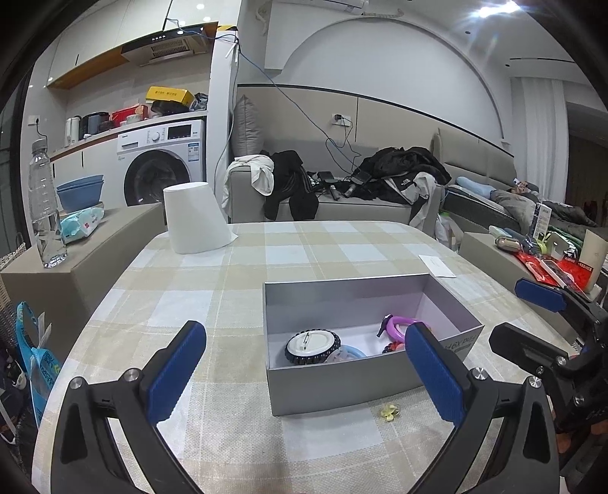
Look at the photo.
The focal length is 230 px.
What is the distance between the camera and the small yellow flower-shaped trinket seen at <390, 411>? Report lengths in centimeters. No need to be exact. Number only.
15

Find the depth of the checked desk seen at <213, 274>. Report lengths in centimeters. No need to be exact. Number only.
34

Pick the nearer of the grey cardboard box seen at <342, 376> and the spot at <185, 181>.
grey cardboard box seen at <342, 376>

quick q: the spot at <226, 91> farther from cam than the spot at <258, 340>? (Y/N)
Y

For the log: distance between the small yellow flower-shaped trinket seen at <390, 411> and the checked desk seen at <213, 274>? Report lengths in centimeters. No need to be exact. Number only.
30

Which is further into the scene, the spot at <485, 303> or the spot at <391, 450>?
spot at <485, 303>

